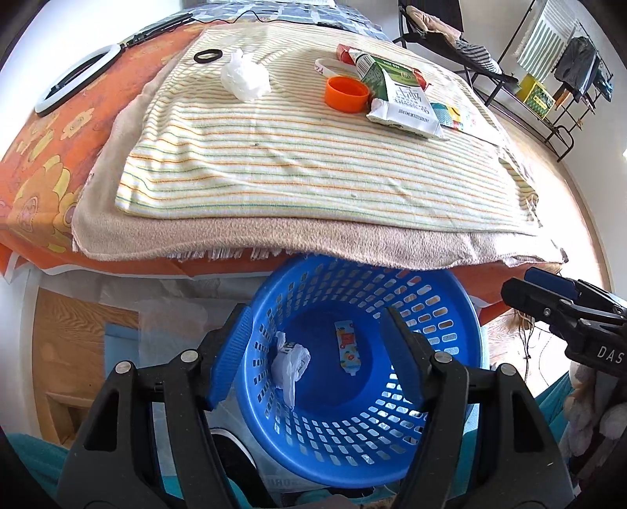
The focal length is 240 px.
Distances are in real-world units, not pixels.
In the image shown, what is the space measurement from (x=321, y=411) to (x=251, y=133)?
16.05 inches

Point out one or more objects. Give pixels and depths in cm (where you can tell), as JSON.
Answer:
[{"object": "beige blanket", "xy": [314, 239], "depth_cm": 15.3}, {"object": "blue basket", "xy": [451, 313], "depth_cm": 23.9}, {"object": "crumpled white tissue", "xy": [245, 76], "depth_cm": 17.1}, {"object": "crumpled white wrapper", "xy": [290, 362], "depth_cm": 33.0}, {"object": "striped towel", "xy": [314, 165], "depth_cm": 17.9}, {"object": "orange cap", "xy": [347, 94]}]

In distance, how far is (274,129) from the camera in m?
0.19

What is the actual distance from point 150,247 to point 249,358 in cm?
11.6

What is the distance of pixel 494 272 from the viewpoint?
28.3 cm

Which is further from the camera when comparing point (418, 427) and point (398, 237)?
point (418, 427)

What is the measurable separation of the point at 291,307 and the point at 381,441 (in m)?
0.22

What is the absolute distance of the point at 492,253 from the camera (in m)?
0.19

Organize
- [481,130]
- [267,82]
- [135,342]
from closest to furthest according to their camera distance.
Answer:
[267,82], [481,130], [135,342]

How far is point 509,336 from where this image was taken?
0.60 metres

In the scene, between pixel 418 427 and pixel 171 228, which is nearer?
pixel 171 228

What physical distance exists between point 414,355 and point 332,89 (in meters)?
0.23

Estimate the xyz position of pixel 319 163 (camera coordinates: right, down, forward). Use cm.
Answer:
(0.4, -6.4, 18.0)

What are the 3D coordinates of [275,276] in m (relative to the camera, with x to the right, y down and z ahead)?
(-0.032, 0.025, 0.197)

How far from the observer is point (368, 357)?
15.98 inches

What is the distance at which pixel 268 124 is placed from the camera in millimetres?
188

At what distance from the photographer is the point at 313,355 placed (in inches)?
15.59

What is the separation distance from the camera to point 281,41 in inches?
11.17
